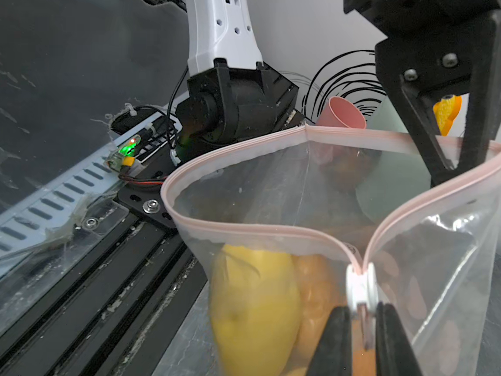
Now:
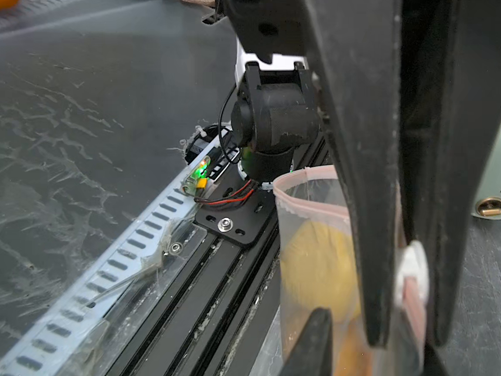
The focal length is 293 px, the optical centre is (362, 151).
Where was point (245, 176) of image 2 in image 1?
[178, 162]
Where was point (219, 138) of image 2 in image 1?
[151, 120]
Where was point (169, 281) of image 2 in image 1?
[79, 256]
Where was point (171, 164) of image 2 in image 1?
[92, 136]
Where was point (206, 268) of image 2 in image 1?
[122, 249]
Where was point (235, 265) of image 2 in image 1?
[156, 250]
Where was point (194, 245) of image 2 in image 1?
[112, 223]
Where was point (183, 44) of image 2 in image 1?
[118, 17]
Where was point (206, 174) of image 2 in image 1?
[133, 153]
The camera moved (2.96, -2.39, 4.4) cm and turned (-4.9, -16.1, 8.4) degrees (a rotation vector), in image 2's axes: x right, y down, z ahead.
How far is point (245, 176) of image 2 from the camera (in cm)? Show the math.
Same point in image 1: (178, 162)
Lens distortion: small
Corrected for the turn = (178, 162) rotated by (4.9, 16.1, -8.4) degrees = (279, 155)
Disparity in x = 279 − 245 = 34 px
Pixels from centre = 279 − 362 = -83 px
Depth = (focal length × move right − pixels from centre × move ahead) ÷ disparity = (293 × 2.96 − (-83) × 4.4) ÷ 34 = (867.28 − (-365.2)) ÷ 34 = 1232.48 ÷ 34 = 36.2 cm
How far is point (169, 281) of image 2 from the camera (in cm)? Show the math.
Same point in image 1: (79, 256)
Lens distortion: small, but non-square pixels can throw off triangulation
Depth ≈ 28.2 cm
